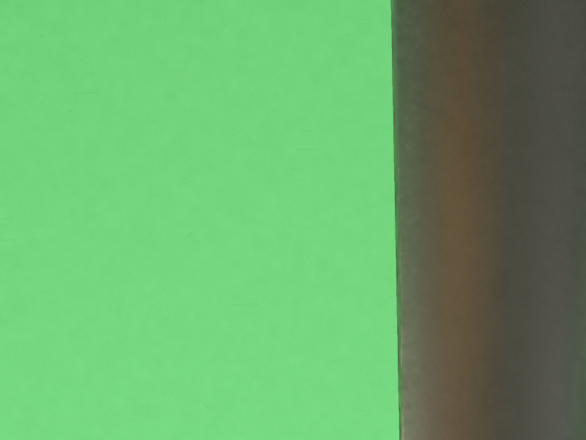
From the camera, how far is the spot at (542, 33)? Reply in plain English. It's roughly 0.60 m from the lens.
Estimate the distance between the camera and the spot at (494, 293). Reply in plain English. Around 0.67 m.
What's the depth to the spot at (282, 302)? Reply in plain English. Its depth is about 2.33 m.
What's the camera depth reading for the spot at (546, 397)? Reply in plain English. The spot at (546, 397) sits about 0.71 m away.
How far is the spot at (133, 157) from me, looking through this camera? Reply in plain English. The depth is 2.49 m.
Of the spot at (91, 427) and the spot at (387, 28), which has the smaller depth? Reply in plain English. The nearer one is the spot at (91, 427).
